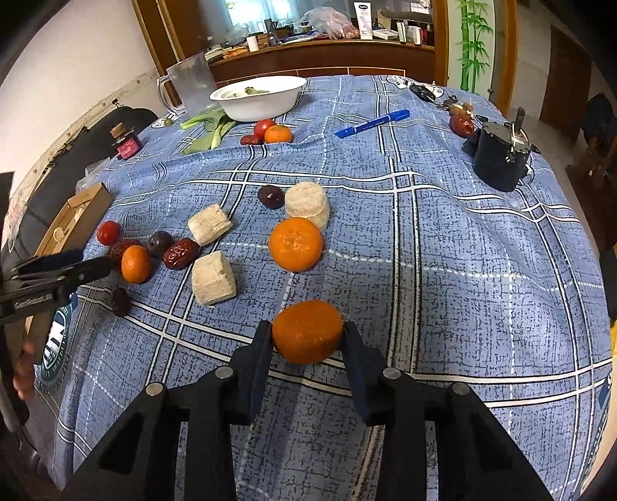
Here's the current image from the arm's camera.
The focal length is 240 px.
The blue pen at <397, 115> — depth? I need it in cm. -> 25.8
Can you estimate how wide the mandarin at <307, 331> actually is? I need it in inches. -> 1.3
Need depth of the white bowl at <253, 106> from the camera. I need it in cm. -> 27.2
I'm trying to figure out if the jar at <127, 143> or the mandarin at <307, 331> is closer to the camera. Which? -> mandarin
